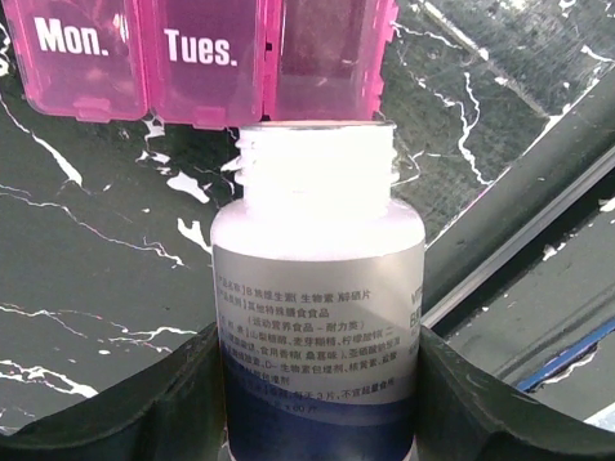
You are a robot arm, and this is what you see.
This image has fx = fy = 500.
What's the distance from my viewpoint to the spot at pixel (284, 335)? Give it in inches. Approximately 4.1 inches.
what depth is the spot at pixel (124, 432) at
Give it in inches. The camera is 2.6 inches from the spot at pixel (124, 432).
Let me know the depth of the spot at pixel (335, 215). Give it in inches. Estimated at 4.1 inches.
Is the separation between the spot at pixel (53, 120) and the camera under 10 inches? Yes.
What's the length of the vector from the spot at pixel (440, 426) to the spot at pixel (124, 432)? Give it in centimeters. Roughly 6.5 centimeters.
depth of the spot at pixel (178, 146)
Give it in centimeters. That's 15.9 centimeters.
